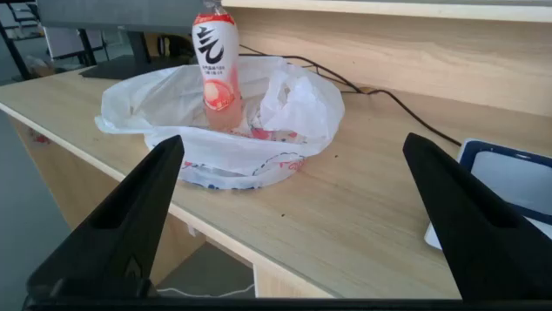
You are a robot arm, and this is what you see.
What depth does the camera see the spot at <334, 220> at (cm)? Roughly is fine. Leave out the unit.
30
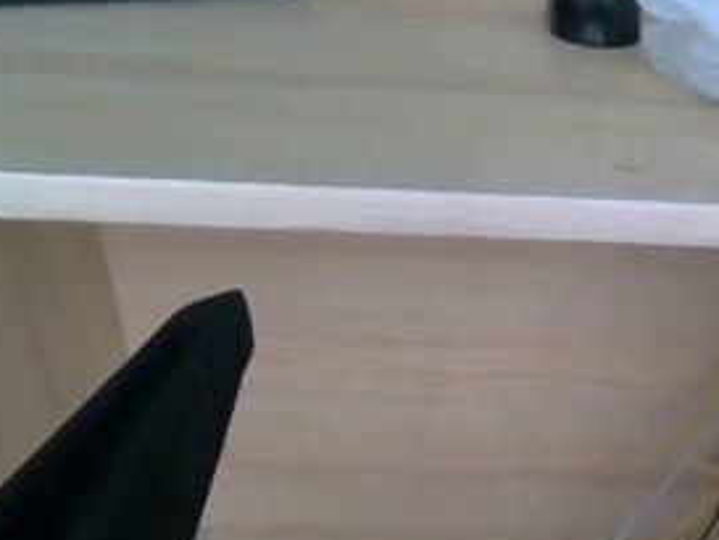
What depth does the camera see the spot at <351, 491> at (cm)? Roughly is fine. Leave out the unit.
109
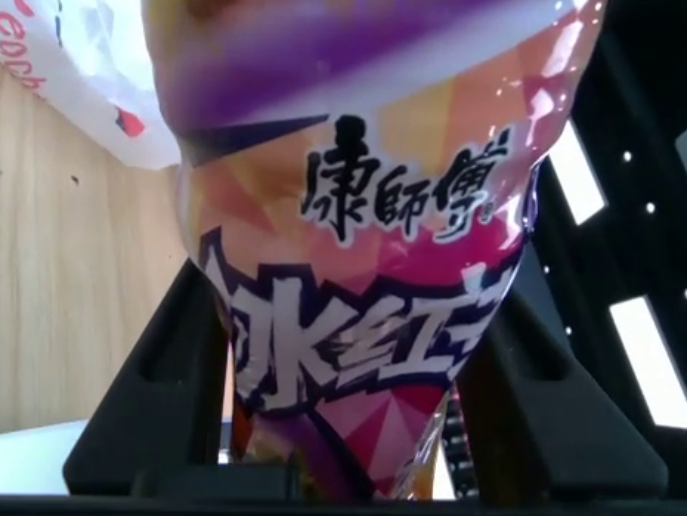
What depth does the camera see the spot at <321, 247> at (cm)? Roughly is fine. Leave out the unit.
6
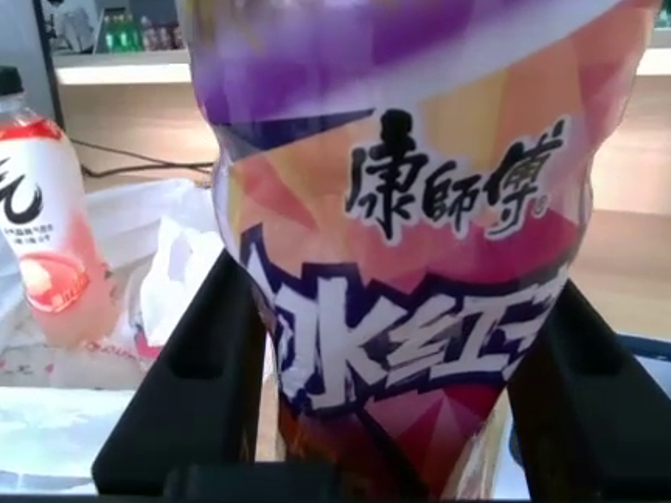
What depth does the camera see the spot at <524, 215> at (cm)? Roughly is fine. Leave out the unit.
6
